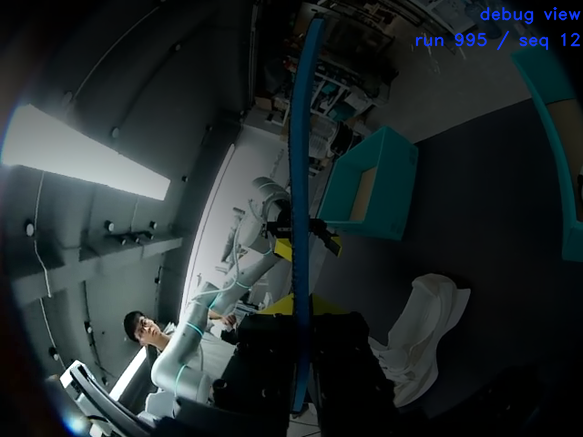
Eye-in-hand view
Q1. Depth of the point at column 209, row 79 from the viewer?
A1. 9 ft.

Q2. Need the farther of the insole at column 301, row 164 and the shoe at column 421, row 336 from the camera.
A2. The shoe sits farther back.

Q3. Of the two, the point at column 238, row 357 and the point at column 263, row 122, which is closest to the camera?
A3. The point at column 238, row 357, I think.

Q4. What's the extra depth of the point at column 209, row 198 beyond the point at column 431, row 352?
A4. It's 14 ft farther away.

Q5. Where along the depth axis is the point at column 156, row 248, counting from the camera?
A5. It's roughly 10 ft from the lens.

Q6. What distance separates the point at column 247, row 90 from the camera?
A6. Its depth is about 12 ft.

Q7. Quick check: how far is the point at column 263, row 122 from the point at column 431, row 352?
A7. Straight line: 18 ft.

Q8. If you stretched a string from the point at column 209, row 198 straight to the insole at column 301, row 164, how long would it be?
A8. I get 16 ft.

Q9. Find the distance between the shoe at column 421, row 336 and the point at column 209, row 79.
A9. Approximately 16 ft.

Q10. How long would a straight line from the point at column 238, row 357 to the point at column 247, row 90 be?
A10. Just about 17 ft.

